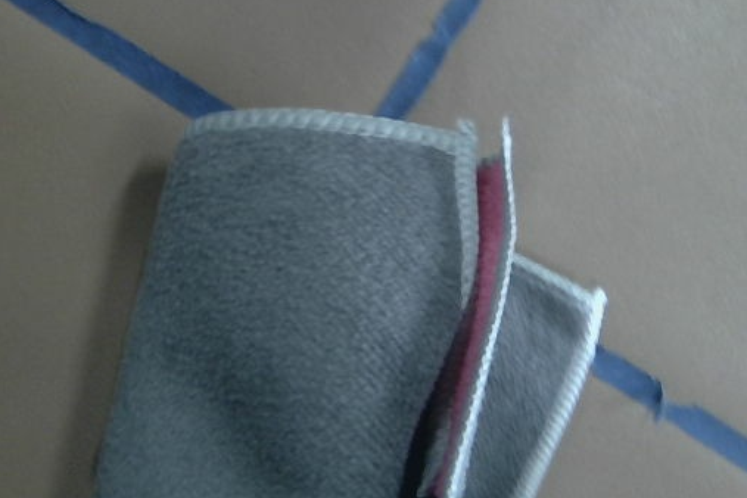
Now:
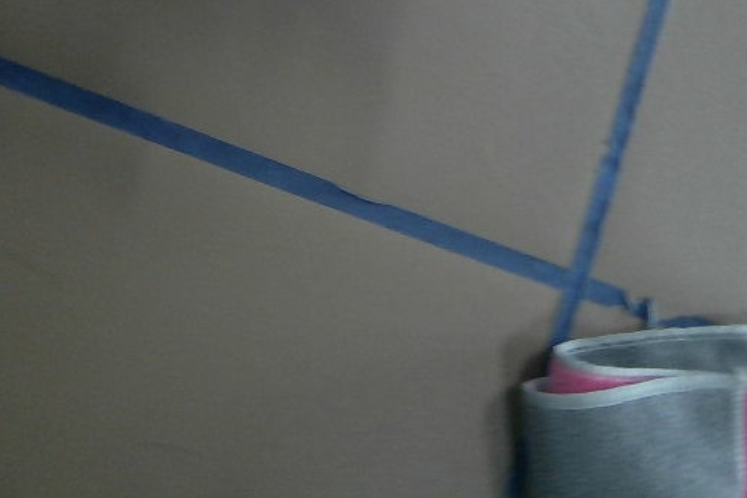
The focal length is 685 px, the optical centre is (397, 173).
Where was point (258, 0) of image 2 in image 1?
out of view
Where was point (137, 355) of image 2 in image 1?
out of view
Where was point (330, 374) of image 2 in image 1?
[40, 254]
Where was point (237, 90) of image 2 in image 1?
out of view
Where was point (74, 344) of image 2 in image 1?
out of view
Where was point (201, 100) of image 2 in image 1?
out of view
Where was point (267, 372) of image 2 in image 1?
out of view
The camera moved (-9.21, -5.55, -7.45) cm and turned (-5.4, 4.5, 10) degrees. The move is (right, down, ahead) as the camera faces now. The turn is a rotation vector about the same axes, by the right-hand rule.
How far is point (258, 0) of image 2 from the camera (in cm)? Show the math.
Same point in image 1: out of view, so can't triangulate
Depth ≈ 26.9 cm
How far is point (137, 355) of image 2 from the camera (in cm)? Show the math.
Same point in image 1: out of view, so can't triangulate
Depth ≈ 25.9 cm
